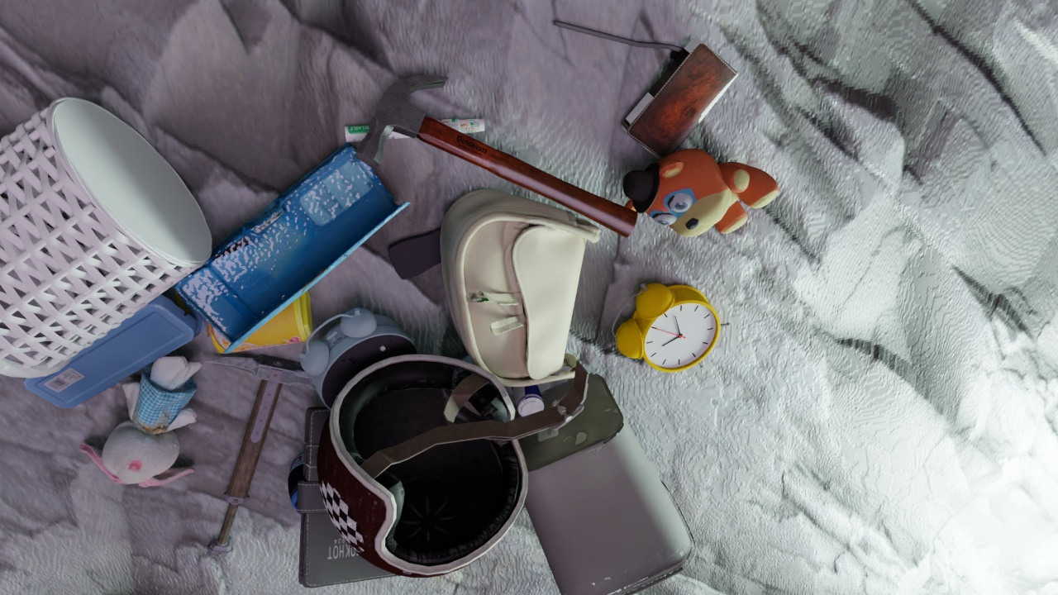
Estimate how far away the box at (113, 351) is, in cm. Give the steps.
Opposite edges: (45, 399), (188, 311)
Actual size across the view ≈ 18.1 cm
Size in the image = sqrt((188 - 45)^2 + (399 - 311)^2) = 168 px
Focal length ≈ 760 px
Distance = focal length * actual size / size in the image = 760 * 18.1 / 168 = 81.9 cm
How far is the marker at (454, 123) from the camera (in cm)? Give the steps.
Opposite edges: (344, 134), (485, 124)
Actual size across the view ≈ 14.9 cm
Size in the image = sqrt((485 - 344)^2 + (134 - 124)^2) = 141 px
Distance = focal length * actual size / size in the image = 760 * 14.9 / 141 = 80.3 cm
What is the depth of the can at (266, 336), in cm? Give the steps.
Opposite edges: (213, 346), (311, 315)
Actual size across the view ≈ 11.4 cm
Size in the image = sqrt((311 - 213)^2 + (346 - 315)^2) = 103 px
Distance = focal length * actual size / size in the image = 760 * 11.4 / 103 = 84.1 cm
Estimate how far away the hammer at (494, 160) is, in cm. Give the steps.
Opposite edges: (357, 144), (636, 222)
Actual size across the view ≈ 30.4 cm
Size in the image = sqrt((636 - 357)^2 + (222 - 144)^2) = 290 px
Distance = focal length * actual size / size in the image = 760 * 30.4 / 290 = 79.7 cm
